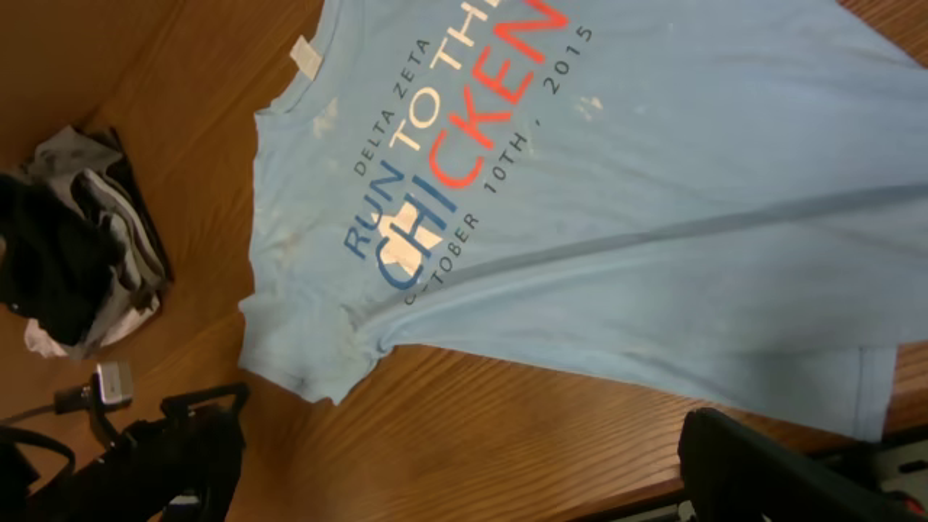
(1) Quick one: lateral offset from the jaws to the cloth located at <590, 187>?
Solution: Right: 10.9 cm
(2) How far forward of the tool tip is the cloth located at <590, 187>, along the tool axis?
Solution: 31.9 cm
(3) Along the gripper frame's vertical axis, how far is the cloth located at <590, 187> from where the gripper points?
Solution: Down: 4.0 cm
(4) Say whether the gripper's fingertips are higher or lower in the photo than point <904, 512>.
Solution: Higher
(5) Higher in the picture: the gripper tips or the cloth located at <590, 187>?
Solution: The cloth located at <590, 187>
